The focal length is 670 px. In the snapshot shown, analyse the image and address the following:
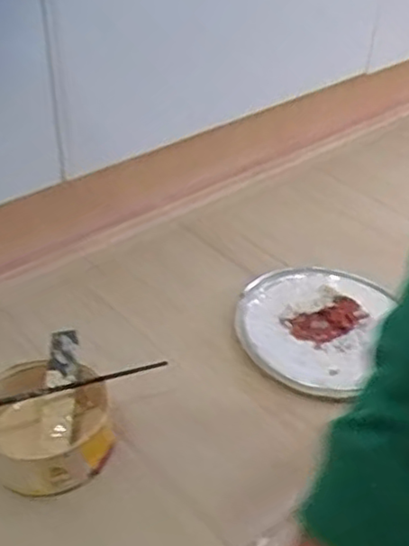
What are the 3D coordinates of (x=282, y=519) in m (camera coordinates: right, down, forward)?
(0.049, 0.156, 0.413)

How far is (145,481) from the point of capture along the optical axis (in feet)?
1.43

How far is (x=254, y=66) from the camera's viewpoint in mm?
628

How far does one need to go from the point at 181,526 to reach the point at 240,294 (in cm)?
22.5

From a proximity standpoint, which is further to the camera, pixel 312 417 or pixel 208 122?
pixel 208 122

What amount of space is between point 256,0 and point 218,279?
0.774 feet

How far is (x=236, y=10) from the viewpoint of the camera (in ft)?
1.80

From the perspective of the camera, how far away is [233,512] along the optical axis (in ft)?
1.37

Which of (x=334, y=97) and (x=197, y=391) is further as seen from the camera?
(x=334, y=97)

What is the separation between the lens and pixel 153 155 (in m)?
0.64

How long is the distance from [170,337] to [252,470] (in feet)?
0.49

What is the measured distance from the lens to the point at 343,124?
0.84m

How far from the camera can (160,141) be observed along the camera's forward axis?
635 millimetres

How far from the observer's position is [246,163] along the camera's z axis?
0.75 meters

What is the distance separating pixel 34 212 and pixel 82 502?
10.10 inches

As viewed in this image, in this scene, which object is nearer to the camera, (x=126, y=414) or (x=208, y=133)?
(x=126, y=414)

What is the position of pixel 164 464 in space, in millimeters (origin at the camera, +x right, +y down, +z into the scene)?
(-27, 129, 446)

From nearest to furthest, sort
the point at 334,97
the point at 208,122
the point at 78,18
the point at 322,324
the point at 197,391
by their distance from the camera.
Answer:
the point at 78,18, the point at 197,391, the point at 322,324, the point at 208,122, the point at 334,97

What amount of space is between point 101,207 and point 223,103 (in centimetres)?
15.1

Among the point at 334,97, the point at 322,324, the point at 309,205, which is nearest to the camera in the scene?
the point at 322,324

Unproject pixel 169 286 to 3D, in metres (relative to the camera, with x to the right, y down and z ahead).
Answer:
(-0.031, 0.013, 0.611)

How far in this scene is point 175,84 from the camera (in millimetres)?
579

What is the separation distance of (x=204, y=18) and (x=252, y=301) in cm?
22.8
